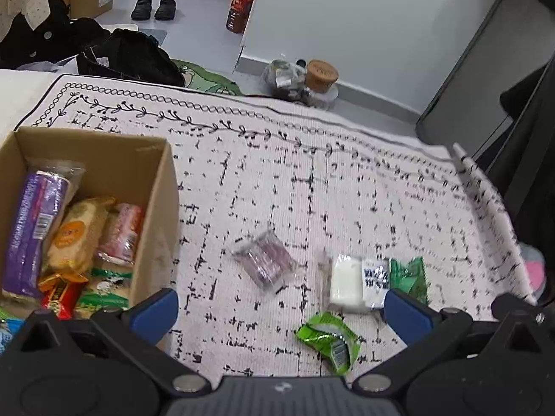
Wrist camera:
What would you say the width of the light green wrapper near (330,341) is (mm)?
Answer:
32 millimeters
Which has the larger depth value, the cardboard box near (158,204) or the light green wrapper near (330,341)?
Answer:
The light green wrapper
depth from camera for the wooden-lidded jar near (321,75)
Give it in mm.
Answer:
1113 millimeters
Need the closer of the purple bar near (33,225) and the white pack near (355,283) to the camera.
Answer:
The purple bar
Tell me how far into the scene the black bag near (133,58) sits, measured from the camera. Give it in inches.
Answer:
33.0 inches
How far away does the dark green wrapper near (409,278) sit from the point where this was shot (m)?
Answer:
0.270 meters
